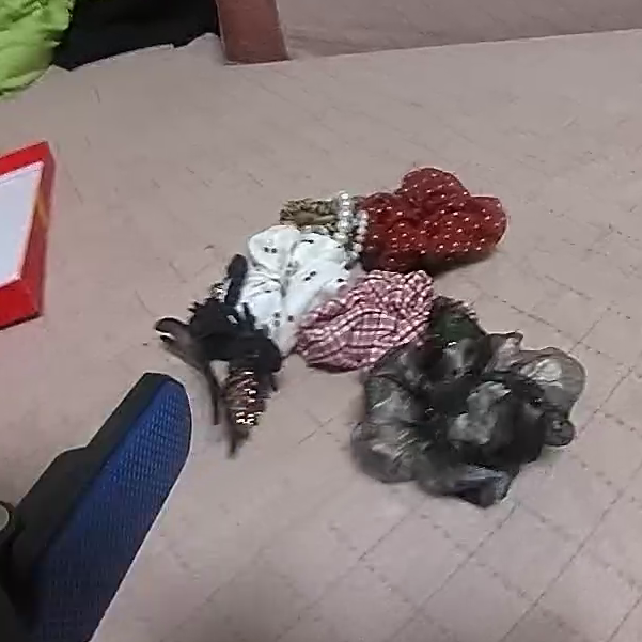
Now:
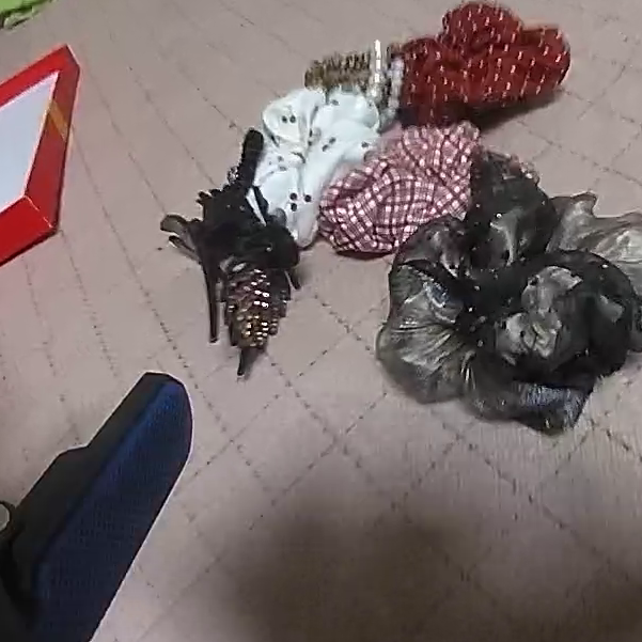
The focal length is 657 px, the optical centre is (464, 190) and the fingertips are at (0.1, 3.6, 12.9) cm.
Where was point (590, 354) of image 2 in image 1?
[516, 445]
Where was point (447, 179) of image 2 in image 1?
[406, 315]
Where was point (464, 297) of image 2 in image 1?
[423, 401]
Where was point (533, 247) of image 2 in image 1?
[475, 367]
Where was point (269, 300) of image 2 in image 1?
[255, 397]
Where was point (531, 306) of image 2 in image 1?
[474, 408]
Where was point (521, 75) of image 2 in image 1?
[466, 235]
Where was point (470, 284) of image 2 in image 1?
[428, 392]
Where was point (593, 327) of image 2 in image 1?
[518, 425]
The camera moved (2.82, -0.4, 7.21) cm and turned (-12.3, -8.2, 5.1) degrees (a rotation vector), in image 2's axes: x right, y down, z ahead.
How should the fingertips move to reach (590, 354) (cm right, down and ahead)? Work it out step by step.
In image 1: (516, 445)
Lens distortion: too large to triangulate
Depth by eye ≈ 19.5 cm
Right of the camera ≈ 3.9 cm
Down from the camera ≈ 5.0 cm
Offset = (right, down, depth) - fingertips = (3.9, 5.0, 19.5) - (0.1, 3.6, 12.9) = (3.8, 1.4, 6.6) cm
Between the fingers? no
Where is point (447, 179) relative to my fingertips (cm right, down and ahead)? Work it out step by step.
In image 1: (406, 315)
Lens distortion: small
Without the rotation = (406, 315) rotated by (12.3, 8.2, -5.1) degrees = (506, 173)
Parallax in x = 506 - 447 = 59 px
Pixels from centre = 506 - 464 = 42 px
Depth = (focal length × move right - pixels from centre × move ahead) / parallax = (657 × 2.82 - 42 × 7.21) / 59 = (1852.74 - 302.82) / 59 = 1549.92 / 59 = 26.3 cm
Right of the camera = (x - centre x) × depth / focal length = (447 - 464) × 26.3 / 657 = -0.7 cm
Down from the camera = (y - centre y) × depth / focal length = (179 - 190) × 26.3 / 657 = -0.4 cm
Offset = (right, down, depth) - fingertips = (-0.7, -0.4, 26.3) - (0.1, 3.6, 12.9) = (-0.8, -4.0, 13.4) cm
Between the fingers? no
